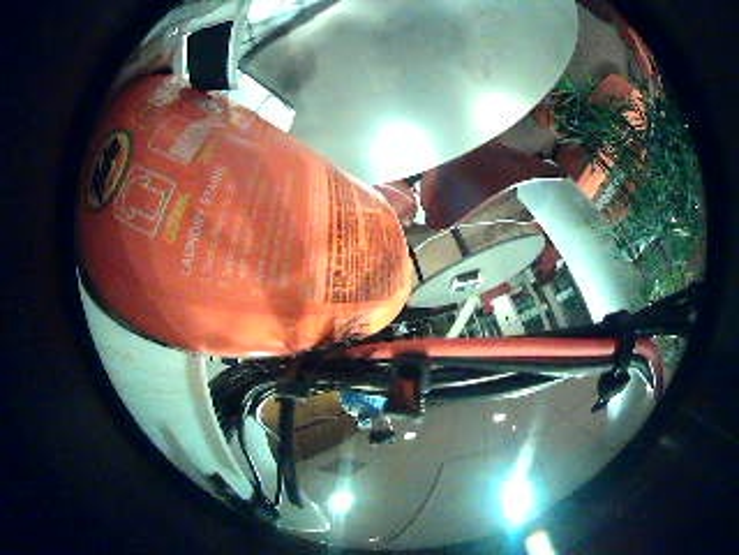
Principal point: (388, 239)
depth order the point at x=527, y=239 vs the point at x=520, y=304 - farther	point at x=520, y=304
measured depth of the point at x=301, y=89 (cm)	16.3
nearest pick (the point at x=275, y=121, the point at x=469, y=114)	point at x=275, y=121
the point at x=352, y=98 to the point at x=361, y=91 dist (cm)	1.6
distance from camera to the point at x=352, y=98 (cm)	19.1
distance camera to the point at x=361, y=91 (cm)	18.7
